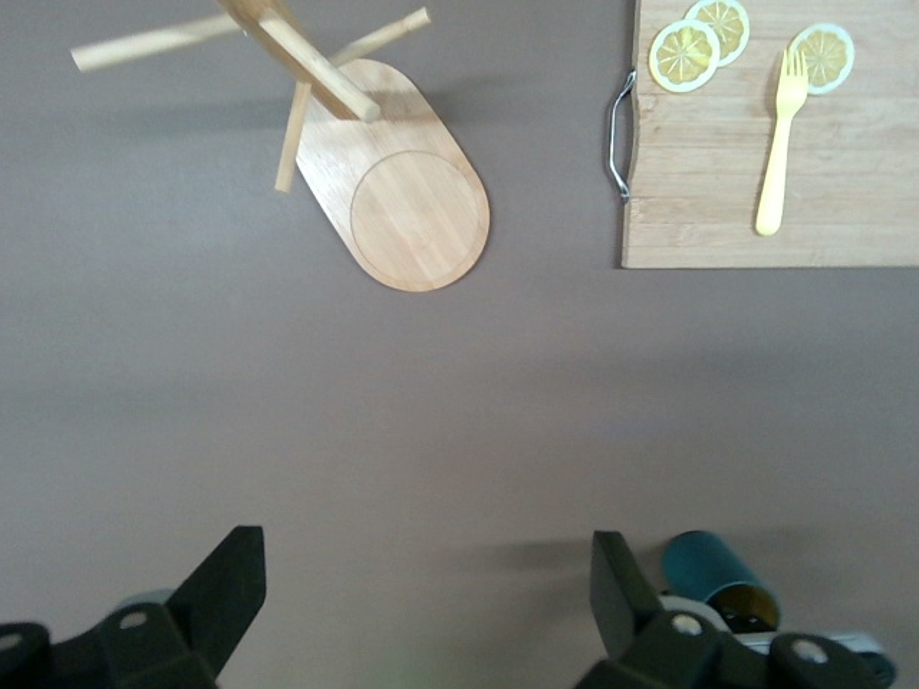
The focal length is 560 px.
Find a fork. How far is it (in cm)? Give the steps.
Pixel: (793, 78)
Edges: (768, 234), (798, 51)
Size in the image = √((798 − 768)² + (234 − 51)²) = 185 px
True size ≈ 15.9 cm
Depth = focal length × true size / size in the image = 560 × 15.9 / 185 = 48.1 cm
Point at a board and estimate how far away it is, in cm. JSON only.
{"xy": [700, 151], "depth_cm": 50.9}
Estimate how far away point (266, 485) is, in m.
0.58
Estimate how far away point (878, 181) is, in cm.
52.1
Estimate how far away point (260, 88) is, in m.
0.50
